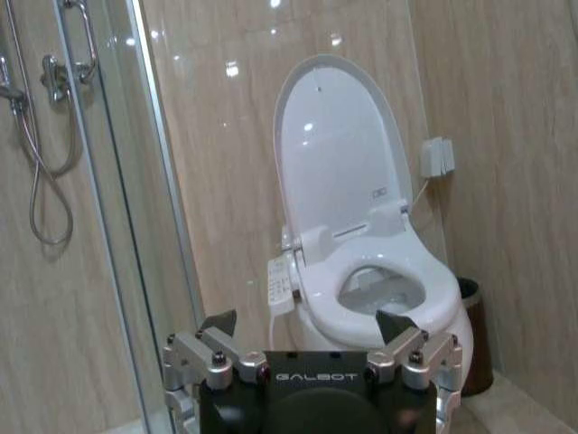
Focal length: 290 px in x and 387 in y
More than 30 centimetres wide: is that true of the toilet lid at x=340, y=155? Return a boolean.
True

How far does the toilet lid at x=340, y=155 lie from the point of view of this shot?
94.8 centimetres.

